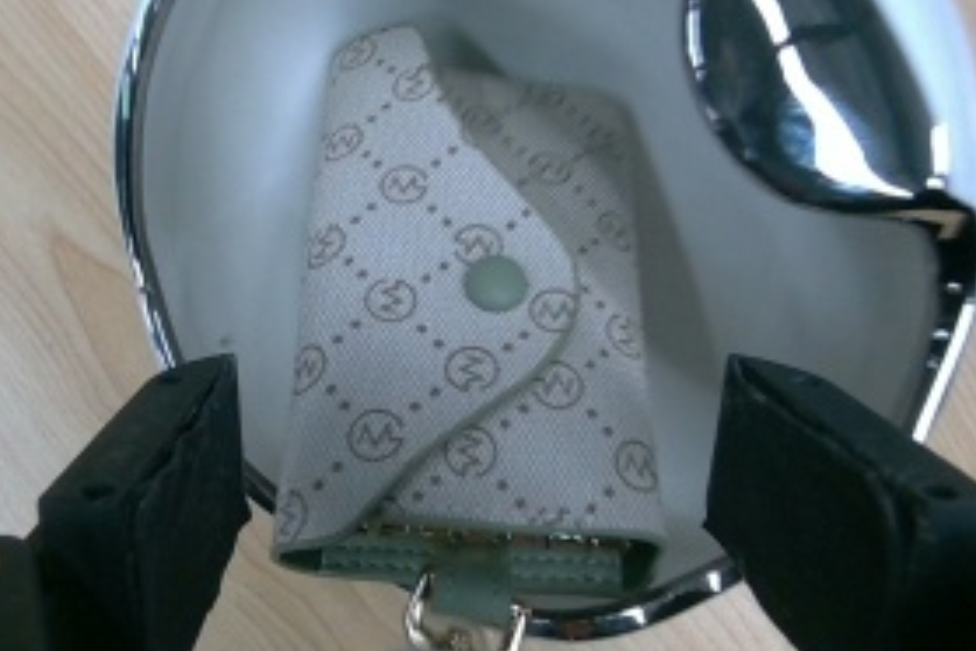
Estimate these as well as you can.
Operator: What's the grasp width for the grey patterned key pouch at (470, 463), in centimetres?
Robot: 5.2 cm
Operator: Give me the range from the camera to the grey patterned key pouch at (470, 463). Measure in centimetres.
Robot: 11.3 cm
